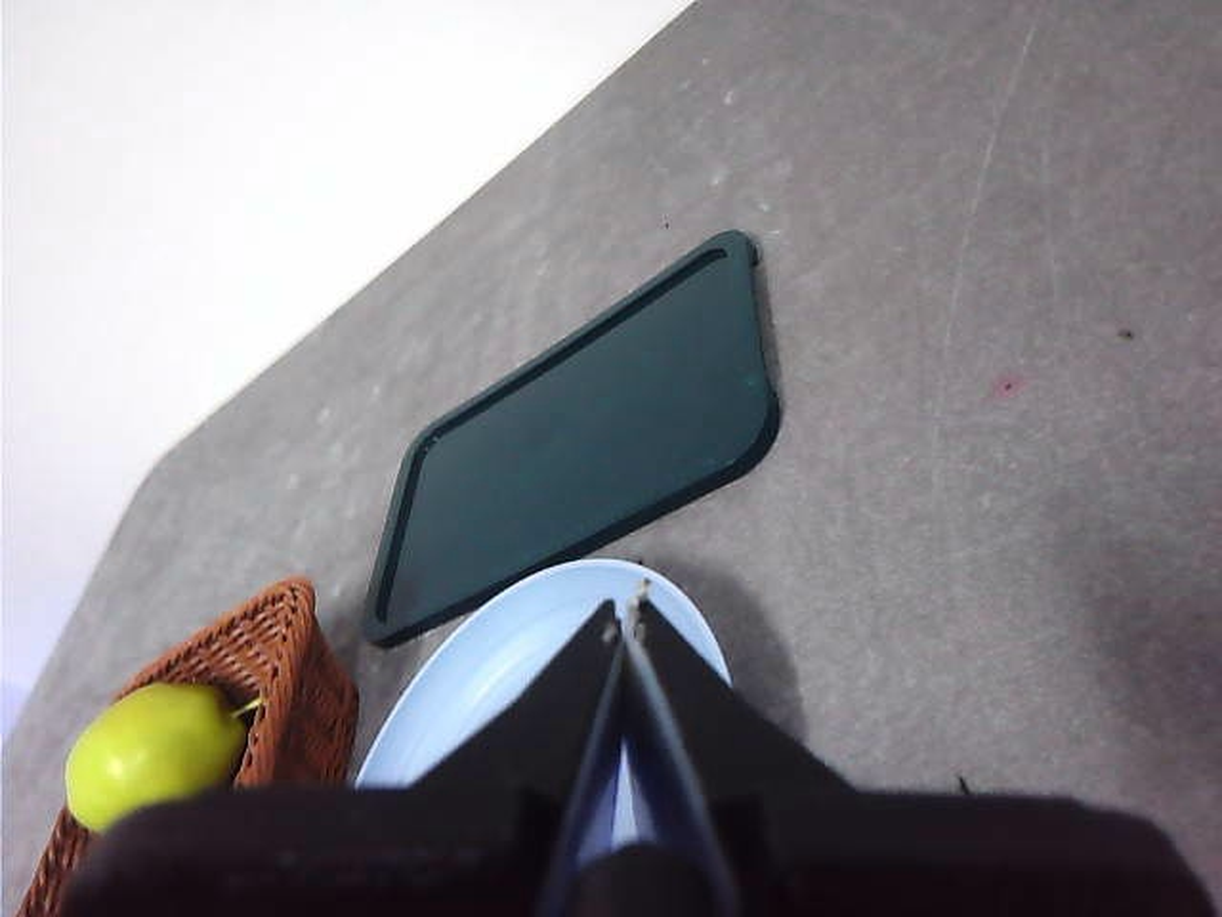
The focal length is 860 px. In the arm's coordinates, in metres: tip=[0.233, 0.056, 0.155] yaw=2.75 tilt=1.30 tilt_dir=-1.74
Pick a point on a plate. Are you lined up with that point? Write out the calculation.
Plate: at (487, 673)
Spot straight below the gripper: below the picture
Error right in the picture ~ -0.179 m
Error up in the picture ~ 0.138 m
Picture right, in the arm's axes = (cos(yaw), sin(yaw)) = (cos(2.75), sin(2.75)) = (-0.924, 0.382)
Picture up, in the arm's axes = (-sin(yaw), cos(yaw)) = (-0.382, -0.924)
Move = error right * picture right + error up * picture up = -0.179 * (-0.924, 0.382) + 0.138 * (-0.382, -0.924) = (0.113, -0.196) m
New position = tip + move = (0.233, 0.056) + (0.113, -0.196) = (0.346, -0.140) m
Distance to move = sqrt(0.113**2 + (-0.196)**2) = 0.226 m
Lined up (within 0.02 m)? 0.226 >= 0.02, so no
